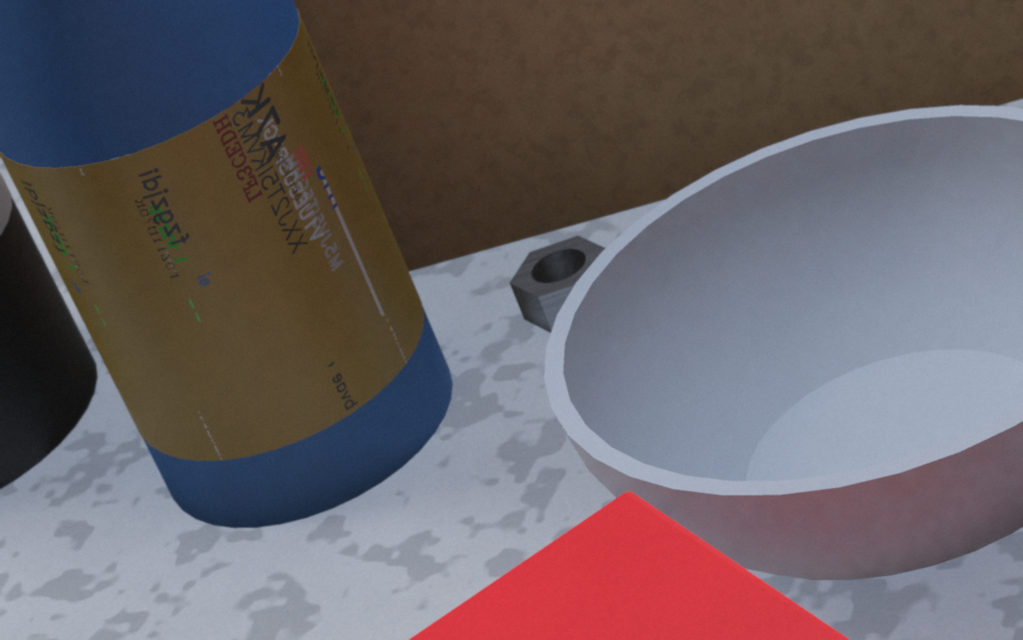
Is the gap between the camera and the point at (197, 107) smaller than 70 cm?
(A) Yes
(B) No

(A)

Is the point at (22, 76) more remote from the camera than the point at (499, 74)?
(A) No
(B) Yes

(A)

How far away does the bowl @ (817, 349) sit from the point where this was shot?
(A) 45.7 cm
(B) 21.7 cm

(A)

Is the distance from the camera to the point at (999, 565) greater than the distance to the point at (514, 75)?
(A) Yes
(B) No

(B)

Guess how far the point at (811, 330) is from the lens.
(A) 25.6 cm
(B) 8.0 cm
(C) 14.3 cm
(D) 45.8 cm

(D)

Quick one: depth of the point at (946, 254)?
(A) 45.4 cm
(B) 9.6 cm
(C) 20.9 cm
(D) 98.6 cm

(A)

